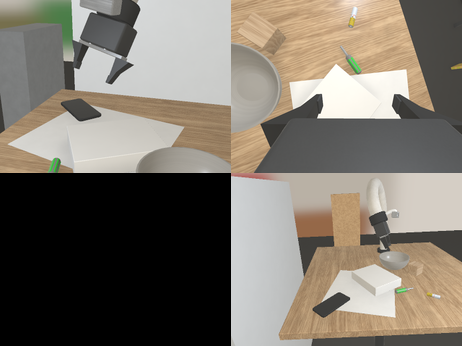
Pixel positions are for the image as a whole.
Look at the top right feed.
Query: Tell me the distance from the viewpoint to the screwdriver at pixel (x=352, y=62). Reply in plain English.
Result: The camera is separated from the screwdriver at pixel (x=352, y=62) by 0.292 m.
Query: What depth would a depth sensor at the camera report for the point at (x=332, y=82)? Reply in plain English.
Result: In this image, the depth of the point at (x=332, y=82) is roughly 0.259 m.
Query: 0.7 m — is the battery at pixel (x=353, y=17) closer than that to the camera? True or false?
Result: True.
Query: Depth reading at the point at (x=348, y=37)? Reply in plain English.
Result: From the lens, the point at (x=348, y=37) is about 0.306 m away.
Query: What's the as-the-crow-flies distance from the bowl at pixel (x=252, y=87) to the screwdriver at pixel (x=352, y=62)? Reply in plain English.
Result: The direct distance between the bowl at pixel (x=252, y=87) and the screwdriver at pixel (x=352, y=62) works out to 0.247 m.
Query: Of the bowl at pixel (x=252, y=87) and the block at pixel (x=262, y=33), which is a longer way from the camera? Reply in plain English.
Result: Between the bowl at pixel (x=252, y=87) and the block at pixel (x=262, y=33), the greater distance from the camera belongs to the bowl.
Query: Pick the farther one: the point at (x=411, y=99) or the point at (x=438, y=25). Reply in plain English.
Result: Of the point at (x=411, y=99) and the point at (x=438, y=25), the one farther from the camera is the point at (x=438, y=25).
